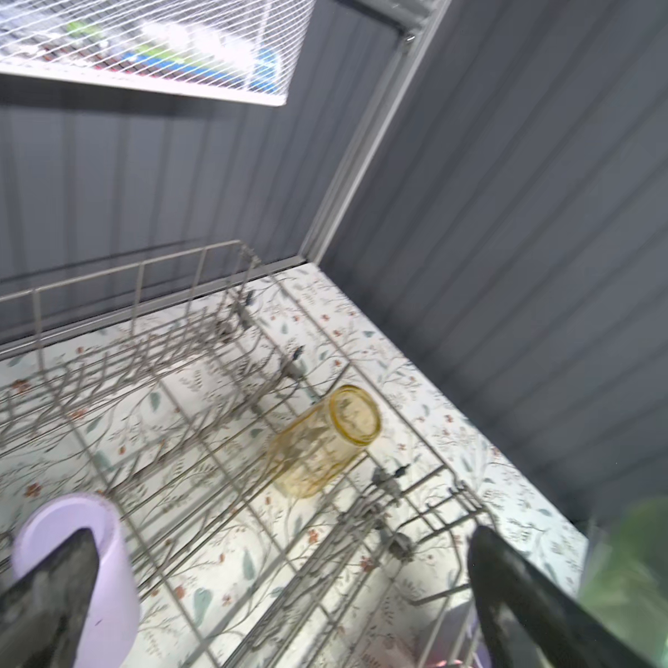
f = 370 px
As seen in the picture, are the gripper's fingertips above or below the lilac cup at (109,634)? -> Above
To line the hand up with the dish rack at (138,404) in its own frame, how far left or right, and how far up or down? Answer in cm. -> 18.4 centimeters left, 20.8 centimeters down
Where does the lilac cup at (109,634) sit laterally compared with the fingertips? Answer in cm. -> 11.9 centimeters left
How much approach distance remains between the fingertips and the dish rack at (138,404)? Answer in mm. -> Approximately 331 millimeters
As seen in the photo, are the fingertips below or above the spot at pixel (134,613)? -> Above
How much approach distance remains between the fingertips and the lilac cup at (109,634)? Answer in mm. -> Approximately 80 millimeters
